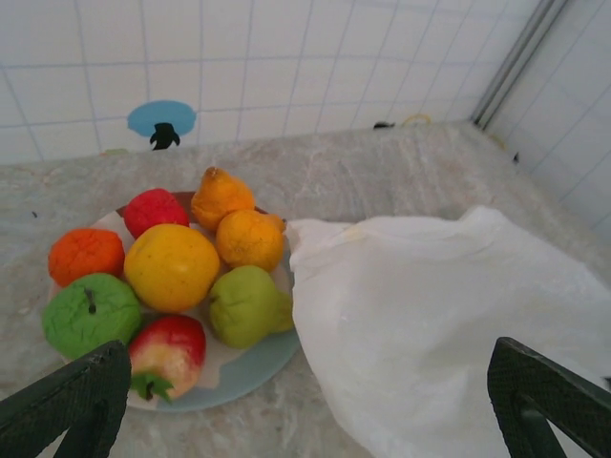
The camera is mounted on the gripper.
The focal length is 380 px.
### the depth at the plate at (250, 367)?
about 33.7 centimeters

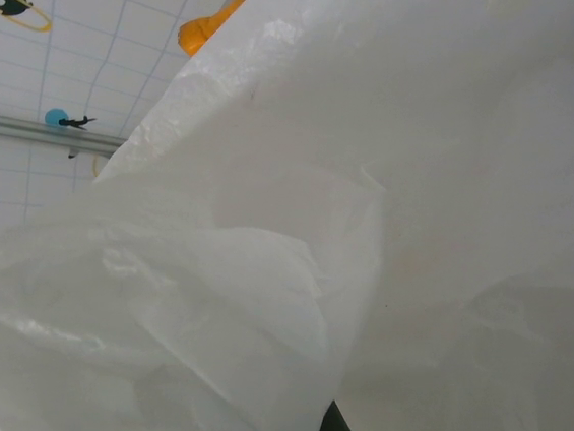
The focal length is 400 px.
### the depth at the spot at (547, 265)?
about 18.1 centimeters

